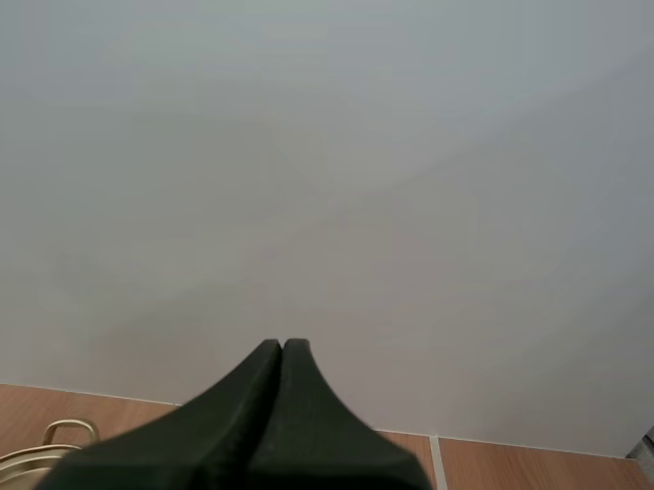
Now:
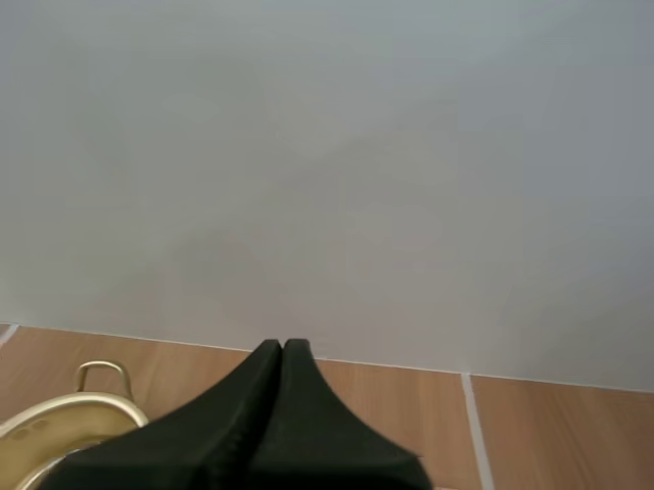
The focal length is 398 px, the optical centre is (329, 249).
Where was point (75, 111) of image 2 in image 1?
[77, 180]
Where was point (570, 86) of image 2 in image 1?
[512, 179]
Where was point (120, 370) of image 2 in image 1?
[90, 428]
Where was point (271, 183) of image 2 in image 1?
[253, 250]
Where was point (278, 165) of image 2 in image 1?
[260, 235]
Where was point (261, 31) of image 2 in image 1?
[252, 123]
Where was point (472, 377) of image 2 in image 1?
[440, 439]
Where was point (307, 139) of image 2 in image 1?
[287, 213]
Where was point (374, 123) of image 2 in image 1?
[347, 202]
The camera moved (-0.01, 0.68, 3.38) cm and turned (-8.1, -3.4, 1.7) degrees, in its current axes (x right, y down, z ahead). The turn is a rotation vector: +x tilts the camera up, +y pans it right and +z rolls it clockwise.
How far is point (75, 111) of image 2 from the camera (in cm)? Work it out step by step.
In image 1: (77, 180)
Lens distortion: small
With the camera's turn undone = (77, 180) rotated by (8.1, 3.4, -1.7) degrees = (99, 131)
Disparity in x = 99 - 75 = 24 px
Pixels from centre = 99 - 329 = -230 px
Depth = (focal length × move right - pixels from centre × move ahead) / disparity = (398 × (-0.01) - (-230) × 3.38) / 24 = (-3.98 - (-777.4)) / 24 = 773.42 / 24 = 32.2 cm
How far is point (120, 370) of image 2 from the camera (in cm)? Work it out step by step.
In image 1: (90, 428)
Lens distortion: small
With the camera's turn undone = (90, 428) rotated by (8.1, 3.4, -1.7) degrees = (136, 366)
Disparity in x = 136 - 120 = 16 px
Pixels from centre = 136 - 329 = -193 px
Depth = (focal length × move right - pixels from centre × move ahead) / disparity = (398 × (-0.01) - (-193) × 3.38) / 16 = (-3.98 - (-652.34)) / 16 = 648.36 / 16 = 40.5 cm
